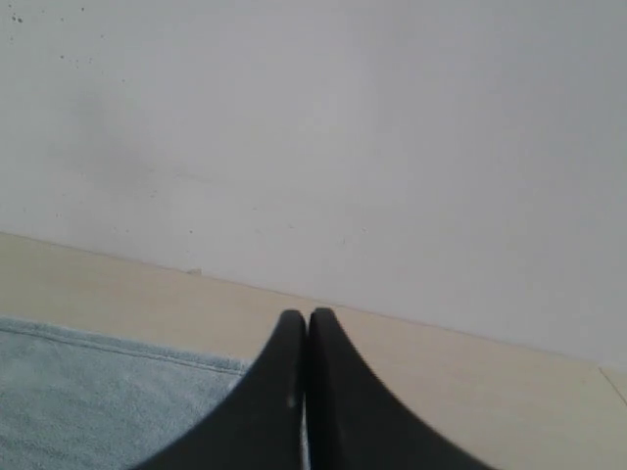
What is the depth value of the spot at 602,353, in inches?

26.4 inches

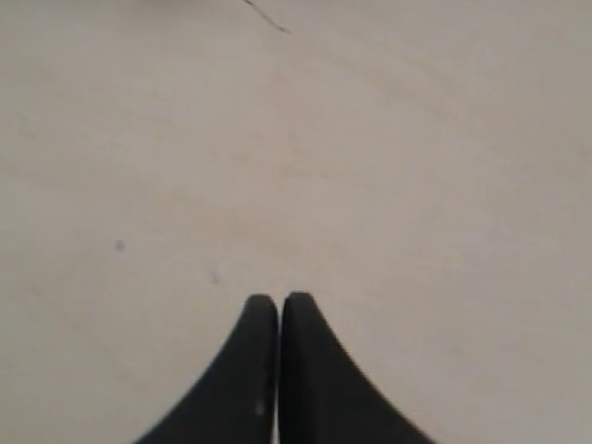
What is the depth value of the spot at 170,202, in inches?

9.4 inches

